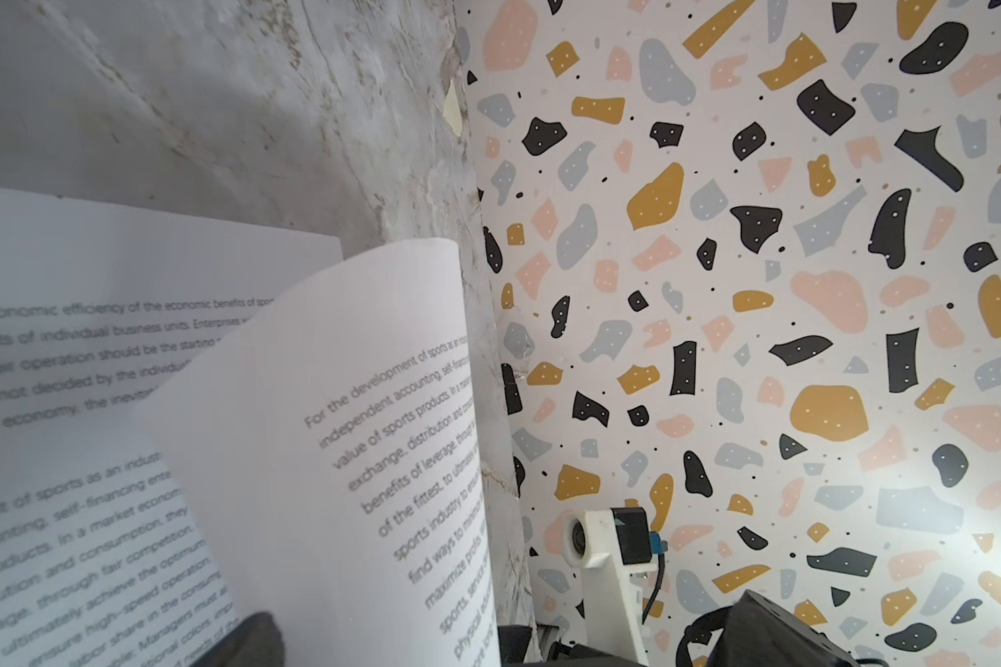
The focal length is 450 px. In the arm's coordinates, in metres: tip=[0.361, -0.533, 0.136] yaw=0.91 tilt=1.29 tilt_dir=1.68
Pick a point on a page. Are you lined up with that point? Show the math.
Page: at (51, 597)
Where the gripper would land if lowered vertically: (131, 607)
Offset right in the image ≈ -0.020 m
Offset up in the image ≈ 0.005 m
Image right, in the arm's axes = (cos(yaw), sin(yaw)) = (cos(0.91), sin(0.91)) = (0.614, 0.790)
Image up, in the arm's axes = (-sin(yaw), cos(yaw)) = (-0.790, 0.614)
Move = offset right * image right + offset up * image up = -0.020 * (0.614, 0.790) + 0.005 * (-0.790, 0.614) = (-0.016, -0.013) m
Target = tip + move = (0.361, -0.533) + (-0.016, -0.013) = (0.345, -0.546) m
Distance to move = sqrt((-0.016)^2 + (-0.013)^2) = 0.021 m
Lined up (within 0.02 m)? 0.021 >= 0.02, so no
